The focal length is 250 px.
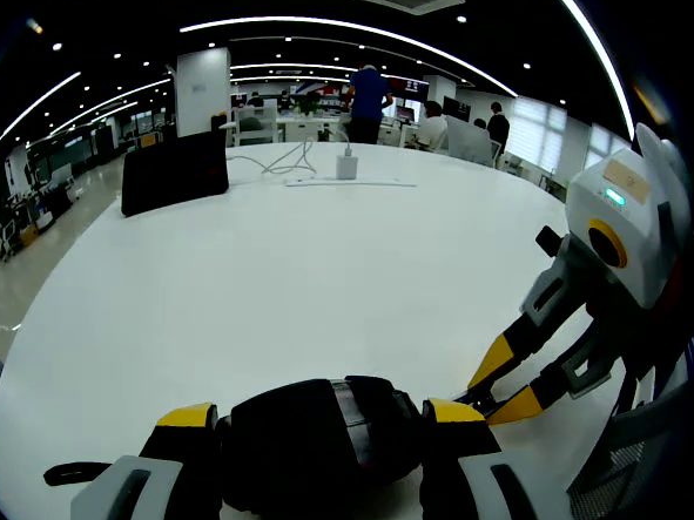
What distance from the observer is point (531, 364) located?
17.7 centimetres

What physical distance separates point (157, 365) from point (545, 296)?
0.287 metres

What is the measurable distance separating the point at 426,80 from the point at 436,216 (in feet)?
21.376

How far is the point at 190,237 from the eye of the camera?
290 mm

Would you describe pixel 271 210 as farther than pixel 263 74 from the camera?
No

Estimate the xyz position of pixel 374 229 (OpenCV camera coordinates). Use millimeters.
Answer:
(38, -43, 350)

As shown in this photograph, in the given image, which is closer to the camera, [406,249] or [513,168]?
[406,249]

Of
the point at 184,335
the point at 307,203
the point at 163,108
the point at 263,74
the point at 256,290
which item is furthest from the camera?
the point at 263,74

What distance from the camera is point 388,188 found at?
1.733ft

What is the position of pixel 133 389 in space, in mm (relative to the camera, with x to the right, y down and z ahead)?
(-159, 92, 116)

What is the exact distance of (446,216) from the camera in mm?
435

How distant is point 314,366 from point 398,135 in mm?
3781

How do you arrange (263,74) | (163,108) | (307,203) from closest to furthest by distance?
(307,203) < (163,108) < (263,74)

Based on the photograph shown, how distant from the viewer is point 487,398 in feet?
0.458

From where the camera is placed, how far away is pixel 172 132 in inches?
151.53

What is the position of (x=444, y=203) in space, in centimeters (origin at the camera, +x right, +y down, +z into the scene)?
(21.0, -12.4, 50.2)

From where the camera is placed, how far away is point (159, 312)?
0.592ft

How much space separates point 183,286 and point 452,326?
26.5cm

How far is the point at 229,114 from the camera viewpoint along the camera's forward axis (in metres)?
4.030

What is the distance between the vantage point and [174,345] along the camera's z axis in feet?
0.516

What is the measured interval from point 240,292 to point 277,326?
0.057 metres

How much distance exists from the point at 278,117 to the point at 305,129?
0.409 m
